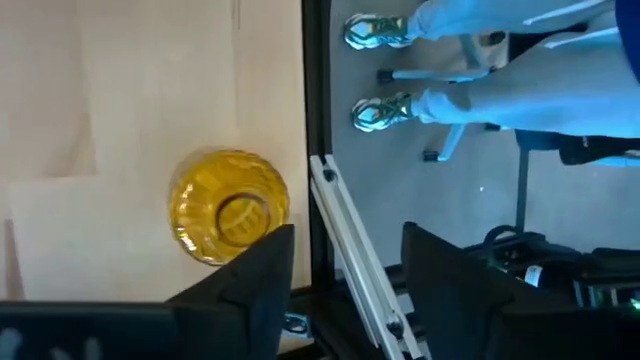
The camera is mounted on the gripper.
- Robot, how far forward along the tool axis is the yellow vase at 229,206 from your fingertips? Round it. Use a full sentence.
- The along-axis distance from the fingertips to the yellow vase at 229,206 works out to 4 centimeters.
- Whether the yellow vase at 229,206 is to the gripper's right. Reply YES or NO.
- NO
